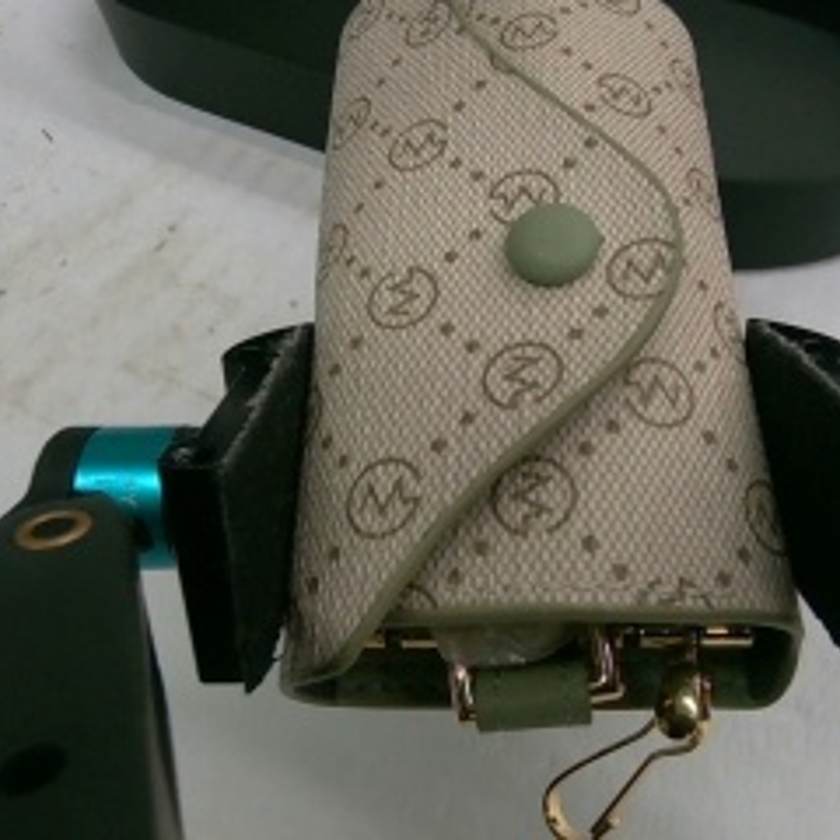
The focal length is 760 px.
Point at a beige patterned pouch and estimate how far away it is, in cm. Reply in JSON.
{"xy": [544, 544], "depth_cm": 8.1}
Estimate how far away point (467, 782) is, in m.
0.133
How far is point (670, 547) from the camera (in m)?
0.081
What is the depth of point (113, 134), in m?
0.239
